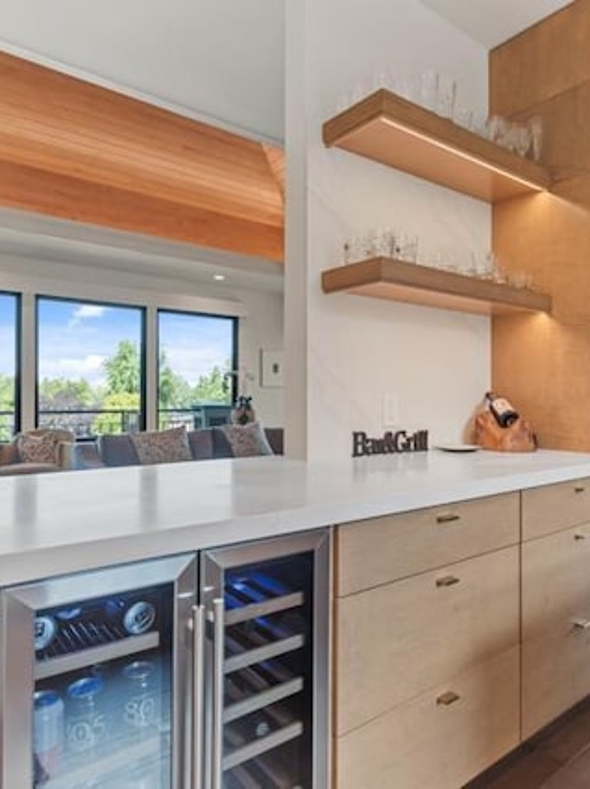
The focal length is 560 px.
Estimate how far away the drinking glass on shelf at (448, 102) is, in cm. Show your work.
Endpoints: (447, 77), (447, 118)
Actual size ~ 15.5 cm
Size in the image = 118 - 77 = 41 px
Distance = focal length * actual size / size in the image = 560 * 15.5 / 41 = 211.7 cm
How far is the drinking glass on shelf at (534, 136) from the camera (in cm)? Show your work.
Endpoints: (535, 117), (535, 160)
Actual size ~ 18.4 cm
Size in the image = 160 - 117 = 43 px
Distance = focal length * actual size / size in the image = 560 * 18.4 / 43 = 239.6 cm
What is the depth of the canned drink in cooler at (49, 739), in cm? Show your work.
Endpoints: (49, 690), (49, 777)
Actual size ~ 15.1 cm
Size in the image = 777 - 690 = 87 px
Distance = focal length * actual size / size in the image = 560 * 15.1 / 87 = 97.2 cm
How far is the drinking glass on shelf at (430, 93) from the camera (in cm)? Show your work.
Endpoints: (433, 71), (431, 110)
Actual size ~ 14.5 cm
Size in the image = sqrt((433 - 431)**2 + (110 - 71)**2) = 39 px
Distance = focal length * actual size / size in the image = 560 * 14.5 / 39 = 208.2 cm
